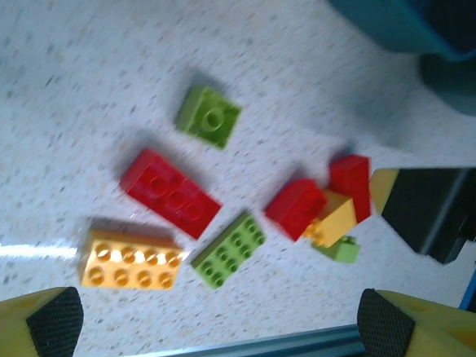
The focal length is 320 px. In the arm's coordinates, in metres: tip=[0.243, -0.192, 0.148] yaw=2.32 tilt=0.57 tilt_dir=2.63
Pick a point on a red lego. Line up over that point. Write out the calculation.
Red lego: pixel (152, 181)
Going straight down, the gripper lands at: (110, 187)
Gap right in the picture ≈ 0.021 m
Gap up in the picture ≈ 0.006 m
Picture right, in the arm's axes = (cos(yaw), sin(yaw)) = (cos(2.32), sin(2.32)) = (-0.681, 0.732)
Picture up, in the arm's axes = (-sin(yaw), cos(yaw)) = (-0.732, -0.681)
Move = gap right × picture right + gap up × picture up = 0.021 × (-0.681, 0.732) + 0.006 × (-0.732, -0.681) = (-0.019, 0.011) m
Goal = tip + move = (0.243, -0.192) + (-0.019, 0.011) = (0.224, -0.181) m
Length of the move = √((-0.019)² + 0.011²) = 0.022 m
Lined up to begin with (within 0.02 m)? 0.022 ≥ 0.02, so no
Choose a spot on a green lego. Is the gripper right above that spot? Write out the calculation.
Green lego: pixel (232, 248)
Going straight down, the gripper lands at: (110, 187)
Gap right in the picture ≈ 0.088 m
Gap up in the picture ≈ -0.063 m
Picture right, in the arm's axes = (cos(yaw), sin(yaw)) = (cos(2.32), sin(2.32)) = (-0.681, 0.732)
Picture up, in the arm's axes = (-sin(yaw), cos(yaw)) = (-0.732, -0.681)
Move = gap right × picture right + gap up × picture up = 0.088 × (-0.681, 0.732) + (-0.063) × (-0.732, -0.681) = (-0.014, 0.107) m
Goal = tip + move = (0.243, -0.192) + (-0.014, 0.107) = (0.229, -0.085) m
Length of the move = √((-0.014)² + 0.107²) = 0.108 m
Lined up (within 0.02 m)? 0.108 ≥ 0.02, so no
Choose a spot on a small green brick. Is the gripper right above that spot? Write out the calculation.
Small green brick: pixel (344, 250)
Going straight down, the gripper lands at: (110, 187)
Gap right in the picture ≈ 0.197 m
Gap up in the picture ≈ -0.085 m
Picture right, in the arm's axes = (cos(yaw), sin(yaw)) = (cos(2.32), sin(2.32)) = (-0.681, 0.732)
Picture up, in the arm's axes = (-sin(yaw), cos(yaw)) = (-0.732, -0.681)
Move = gap right × picture right + gap up × picture up = 0.197 × (-0.681, 0.732) + (-0.085) × (-0.732, -0.681) = (-0.072, 0.202) m
Goal = tip + move = (0.243, -0.192) + (-0.072, 0.202) = (0.171, 0.010) m
Length of the move = √((-0.072)² + 0.202²) = 0.214 m
Lined up (within 0.02 m)? 0.214 ≥ 0.02, so no
